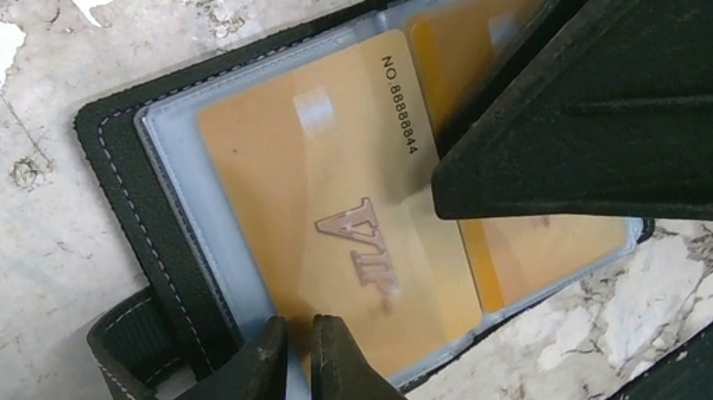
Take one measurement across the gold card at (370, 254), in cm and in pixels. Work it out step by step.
Actual size ~ 8.3 cm
Edges: (296, 69), (414, 361)
Size in the image = sqrt((414 - 296)**2 + (361 - 69)**2) = 315 px
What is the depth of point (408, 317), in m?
0.16
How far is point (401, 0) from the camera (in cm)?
15.1
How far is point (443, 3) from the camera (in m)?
0.15
